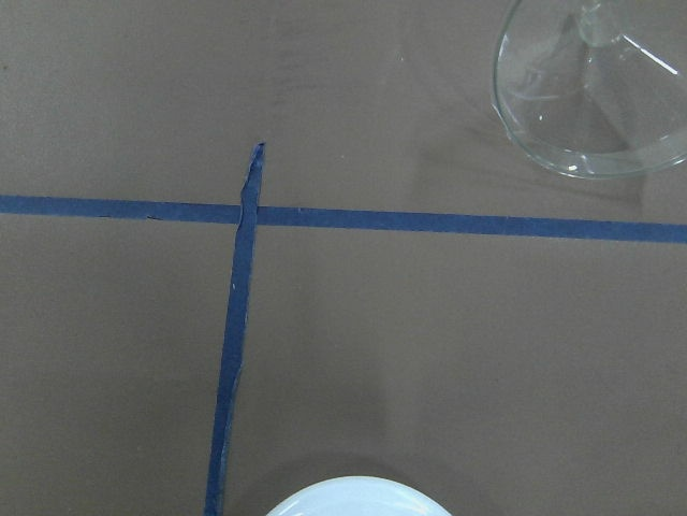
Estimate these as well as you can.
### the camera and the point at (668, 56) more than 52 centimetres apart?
No.

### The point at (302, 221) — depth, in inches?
9.7

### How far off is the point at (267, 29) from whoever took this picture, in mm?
277

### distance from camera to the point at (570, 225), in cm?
24.5

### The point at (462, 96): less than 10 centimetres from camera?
No.

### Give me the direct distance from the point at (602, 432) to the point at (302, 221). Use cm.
16.7

